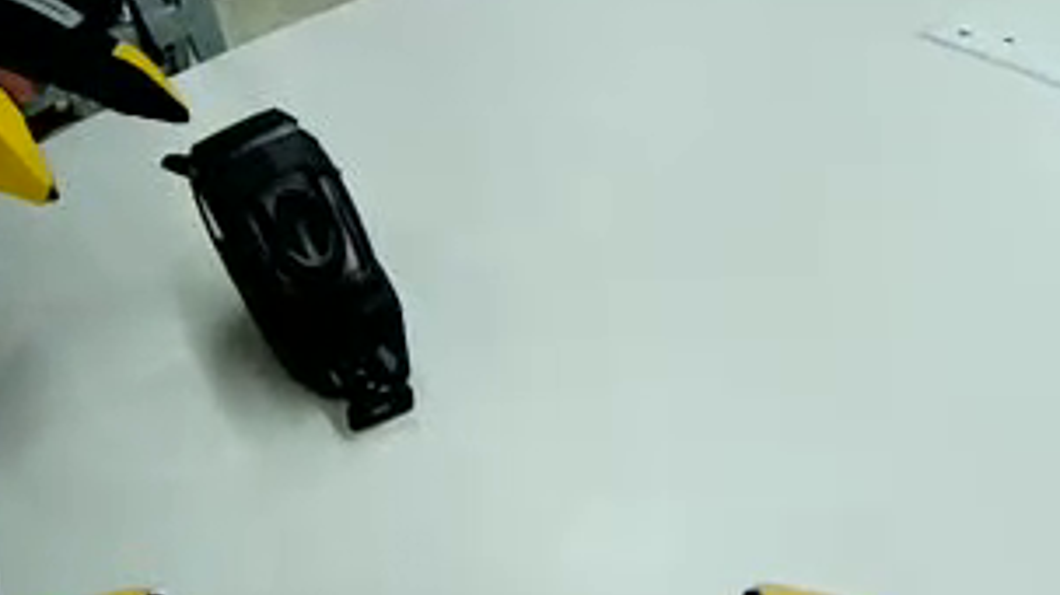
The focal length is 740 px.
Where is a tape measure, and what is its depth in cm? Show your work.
Pixel: (302, 246)
Endpoints: (227, 126), (393, 414)
Size in pixels = √((393 − 227)² + (414 − 126)²) = 332 px
Actual size ≈ 11.3 cm
Depth = focal length × actual size ÷ size in pixels = 740 × 11.3 ÷ 332 = 25.2 cm
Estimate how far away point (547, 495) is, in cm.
20.7
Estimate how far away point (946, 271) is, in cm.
24.2
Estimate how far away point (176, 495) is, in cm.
22.9
